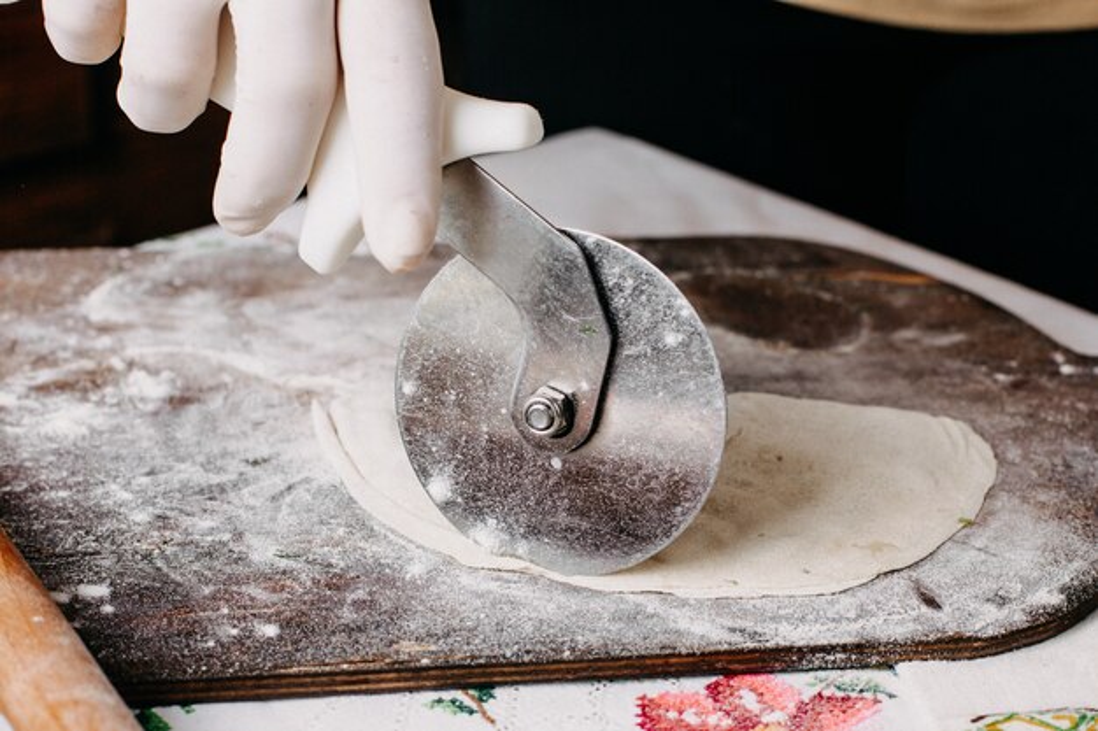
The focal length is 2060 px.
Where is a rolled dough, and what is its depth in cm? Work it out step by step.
Pixel: (755, 509)
Endpoints: (344, 482), (981, 498)
Apparent size = sqrt((981 - 344)^2 + (498 - 482)^2) = 637 px
Physical size: about 15.5 cm
Distance = focal length * physical size / apparent size = 2060 * 15.5 / 637 = 50.1 cm
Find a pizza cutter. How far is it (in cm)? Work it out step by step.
Pixel: (532, 360)
Endpoints: (227, 23), (663, 544)
Apparent size = sqrt((663 - 227)^2 + (544 - 23)^2) = 679 px
Physical size: about 15.0 cm
Distance = focal length * physical size / apparent size = 2060 * 15.0 / 679 = 45.5 cm
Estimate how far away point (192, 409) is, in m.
0.530
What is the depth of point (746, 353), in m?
0.580
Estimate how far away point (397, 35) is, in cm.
41.9
